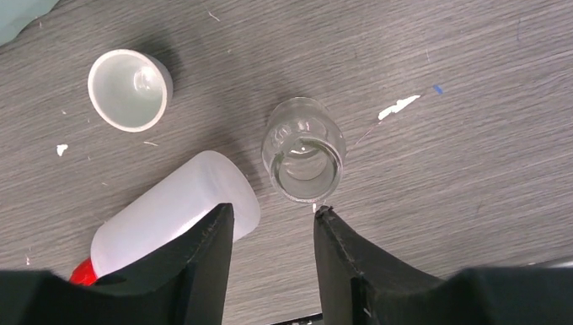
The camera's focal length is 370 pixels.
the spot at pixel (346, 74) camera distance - 234 mm
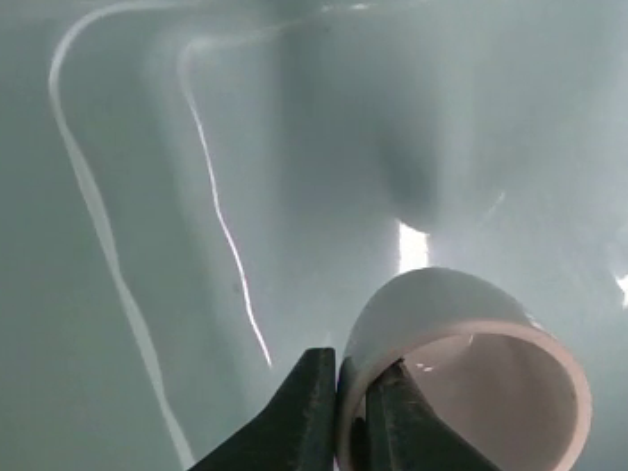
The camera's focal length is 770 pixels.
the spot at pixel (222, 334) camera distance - 224 mm
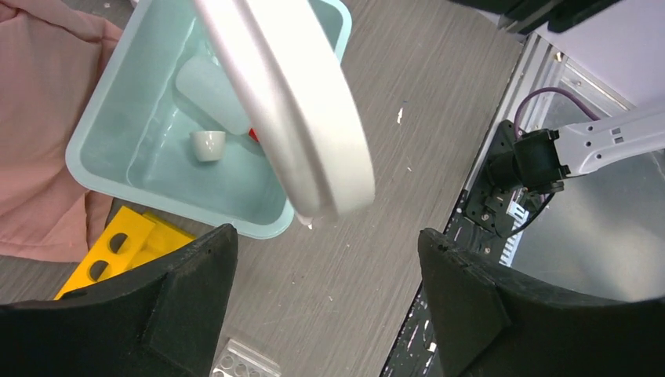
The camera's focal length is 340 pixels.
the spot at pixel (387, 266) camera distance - 508 mm
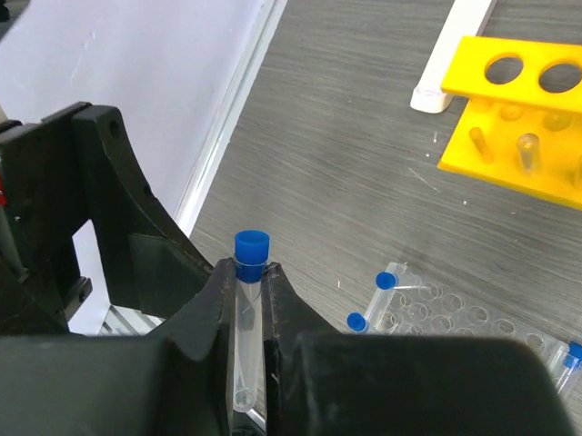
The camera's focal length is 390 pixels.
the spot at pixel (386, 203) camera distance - 388 mm
